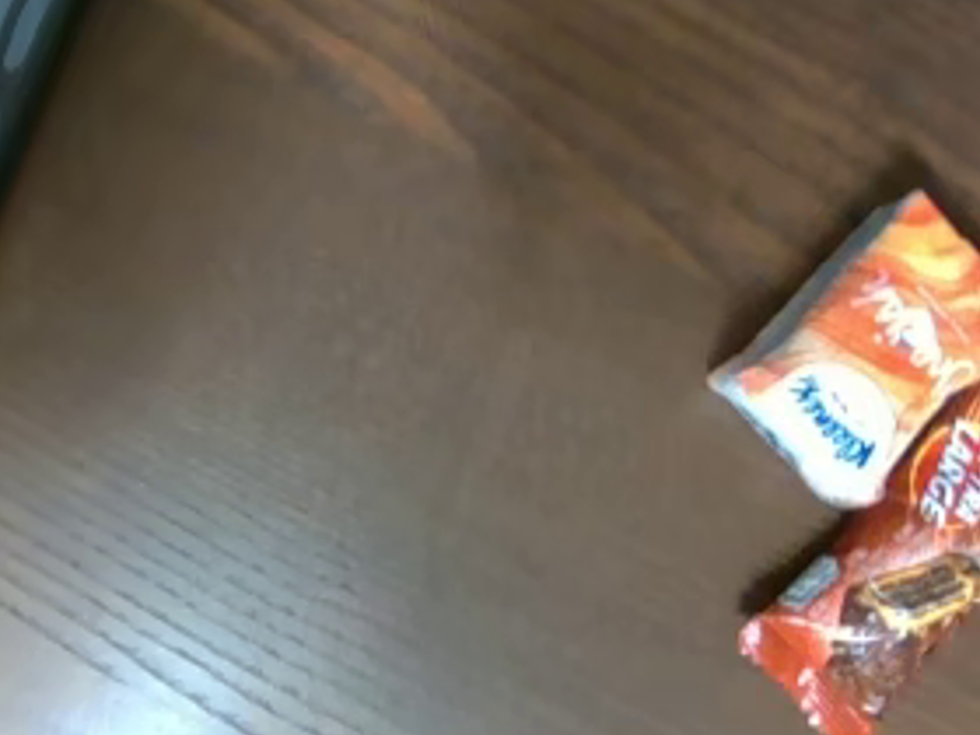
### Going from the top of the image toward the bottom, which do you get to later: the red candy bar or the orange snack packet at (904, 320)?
the red candy bar

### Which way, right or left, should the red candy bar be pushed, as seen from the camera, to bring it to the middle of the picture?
left

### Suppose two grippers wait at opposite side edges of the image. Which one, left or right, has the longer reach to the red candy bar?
left

